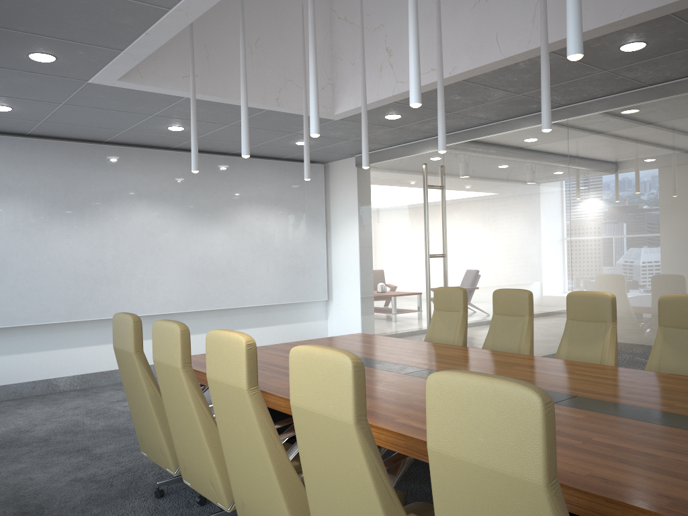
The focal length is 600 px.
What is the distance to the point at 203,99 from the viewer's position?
6.37 m

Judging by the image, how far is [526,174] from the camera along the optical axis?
7663 mm

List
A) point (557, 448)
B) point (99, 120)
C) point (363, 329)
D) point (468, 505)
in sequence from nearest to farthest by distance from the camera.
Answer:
point (468, 505) < point (557, 448) < point (99, 120) < point (363, 329)

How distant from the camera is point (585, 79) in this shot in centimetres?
608

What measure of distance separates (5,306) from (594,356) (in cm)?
700

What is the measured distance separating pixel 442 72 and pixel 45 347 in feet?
21.2

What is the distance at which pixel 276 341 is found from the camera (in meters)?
10.4

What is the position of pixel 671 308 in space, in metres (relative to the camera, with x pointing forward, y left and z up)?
(4.62, -2.54, -0.39)

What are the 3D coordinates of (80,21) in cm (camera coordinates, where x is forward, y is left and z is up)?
(426, 188, 169)

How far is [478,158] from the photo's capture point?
27.1ft

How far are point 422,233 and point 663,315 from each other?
15.5 feet

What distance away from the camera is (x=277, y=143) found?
29.6 feet

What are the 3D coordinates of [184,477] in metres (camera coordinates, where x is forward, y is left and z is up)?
(3.97, 1.06, -1.46)

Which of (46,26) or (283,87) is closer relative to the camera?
(46,26)

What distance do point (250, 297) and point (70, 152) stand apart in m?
3.50

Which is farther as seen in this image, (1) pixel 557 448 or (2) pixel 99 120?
(2) pixel 99 120

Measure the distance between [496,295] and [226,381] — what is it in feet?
11.8

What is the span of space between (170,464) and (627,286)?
5182mm

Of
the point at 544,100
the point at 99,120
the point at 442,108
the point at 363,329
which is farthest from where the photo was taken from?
the point at 363,329

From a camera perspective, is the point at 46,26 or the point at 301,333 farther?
the point at 301,333

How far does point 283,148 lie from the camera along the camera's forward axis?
9.40 m

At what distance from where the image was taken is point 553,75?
591cm

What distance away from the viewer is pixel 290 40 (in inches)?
271
